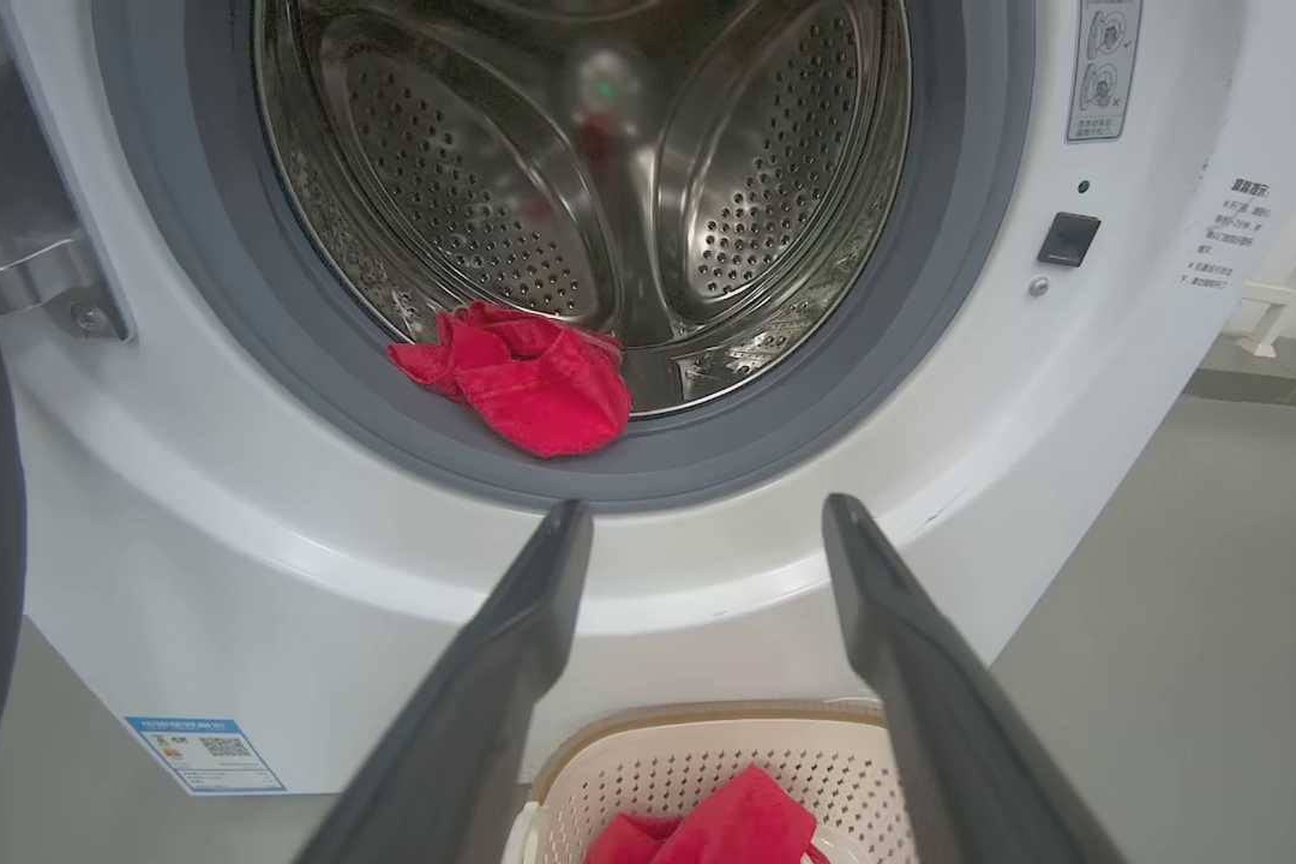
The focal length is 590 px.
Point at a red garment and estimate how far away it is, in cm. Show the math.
Pixel: (520, 364)
Edge pixels: (399, 344), (628, 412)
Size in pixels = √((628 - 399)² + (412 - 344)²) = 239 px
True size ≈ 13.0 cm
Depth = focal length · true size / size in pixels = 590 · 13.0 / 239 = 32.1 cm
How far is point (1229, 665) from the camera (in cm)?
69.6
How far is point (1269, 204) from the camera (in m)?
0.241
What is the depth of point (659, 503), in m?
0.324
